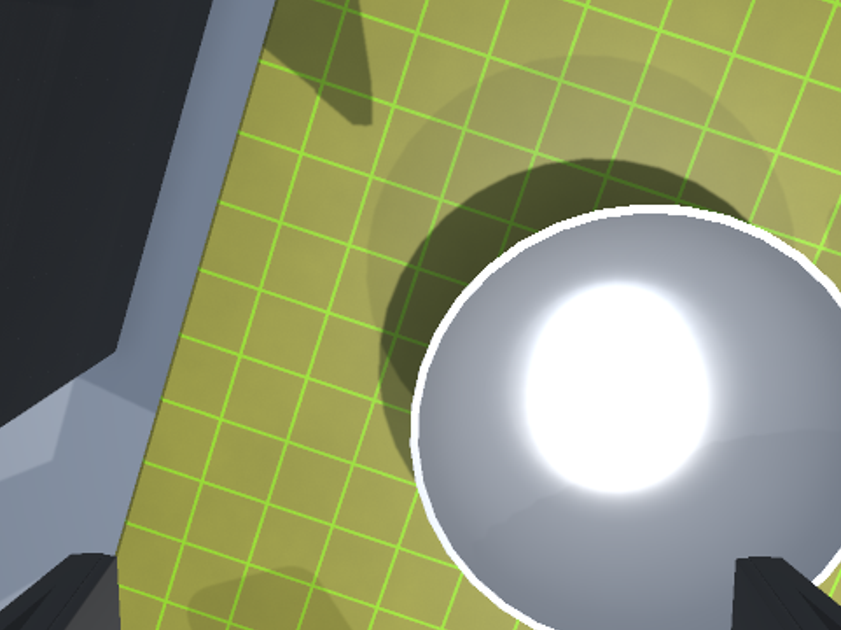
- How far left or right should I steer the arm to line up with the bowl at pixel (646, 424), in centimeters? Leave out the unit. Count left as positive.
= -10
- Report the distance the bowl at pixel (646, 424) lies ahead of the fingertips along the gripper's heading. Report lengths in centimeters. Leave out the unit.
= 25
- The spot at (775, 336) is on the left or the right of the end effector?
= right
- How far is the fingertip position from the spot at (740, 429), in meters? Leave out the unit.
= 0.29
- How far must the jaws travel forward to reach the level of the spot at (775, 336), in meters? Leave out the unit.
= 0.23
